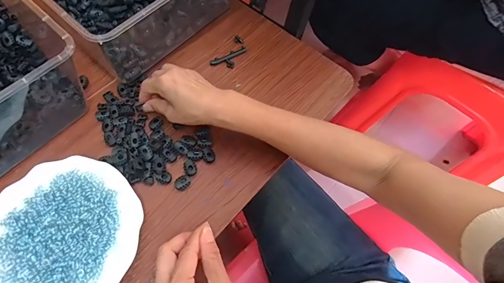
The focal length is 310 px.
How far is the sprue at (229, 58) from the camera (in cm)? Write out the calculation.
Edges: (209, 64), (247, 49)
Real size ≈ 6.9 cm
Size in the image = sqrt((247 - 209)^2 + (64 - 49)^2) = 41 px
Distance = focal length * real size / size in the image = 310 * 6.9 / 41 = 52.2 cm
